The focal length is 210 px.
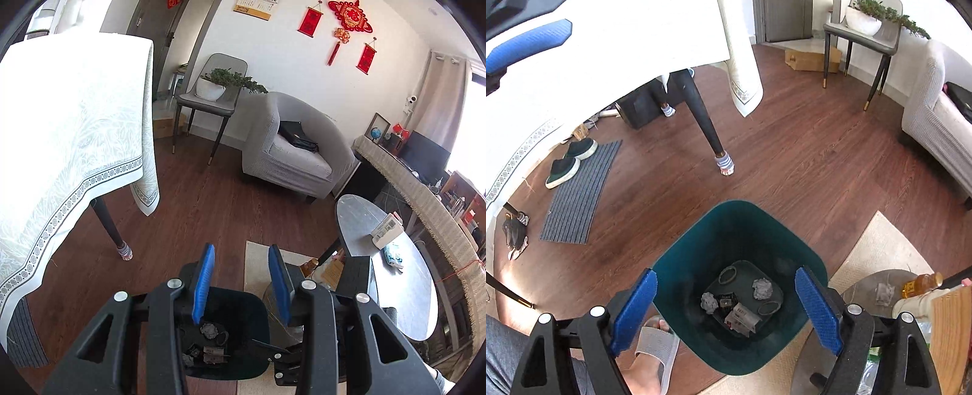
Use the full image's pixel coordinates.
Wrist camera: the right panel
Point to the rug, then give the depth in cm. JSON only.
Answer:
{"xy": [883, 248], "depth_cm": 51.5}

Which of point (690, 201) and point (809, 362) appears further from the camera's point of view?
point (690, 201)

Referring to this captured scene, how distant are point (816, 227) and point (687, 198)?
43.4 centimetres

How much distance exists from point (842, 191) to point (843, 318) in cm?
68.8

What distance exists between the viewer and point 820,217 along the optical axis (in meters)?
0.605

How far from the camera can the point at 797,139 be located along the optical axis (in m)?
0.801

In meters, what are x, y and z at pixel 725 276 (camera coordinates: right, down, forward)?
(-0.010, 0.213, 0.531)

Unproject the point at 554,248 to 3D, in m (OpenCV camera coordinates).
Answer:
(-0.764, 0.208, 0.635)

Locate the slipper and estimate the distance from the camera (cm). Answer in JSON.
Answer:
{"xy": [656, 351], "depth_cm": 37.9}

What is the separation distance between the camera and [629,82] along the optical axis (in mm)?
278

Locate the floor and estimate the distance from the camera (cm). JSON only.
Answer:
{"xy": [793, 147], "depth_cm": 77.8}

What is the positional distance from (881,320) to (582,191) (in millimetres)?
1050

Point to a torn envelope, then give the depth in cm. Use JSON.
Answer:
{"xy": [743, 319], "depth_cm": 44.5}

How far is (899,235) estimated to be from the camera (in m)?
0.528

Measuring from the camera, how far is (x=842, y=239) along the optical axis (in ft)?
1.825

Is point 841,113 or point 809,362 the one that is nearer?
point 809,362

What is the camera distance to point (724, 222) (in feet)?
1.214

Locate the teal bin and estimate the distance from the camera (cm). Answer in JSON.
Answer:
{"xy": [691, 254], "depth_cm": 36.1}

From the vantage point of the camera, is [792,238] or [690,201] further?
[690,201]

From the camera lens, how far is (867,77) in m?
1.083

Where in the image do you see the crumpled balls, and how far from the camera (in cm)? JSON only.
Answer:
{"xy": [762, 287], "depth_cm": 47.9}

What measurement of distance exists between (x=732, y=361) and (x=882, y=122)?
4.141 feet

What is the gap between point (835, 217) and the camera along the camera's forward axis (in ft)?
1.962
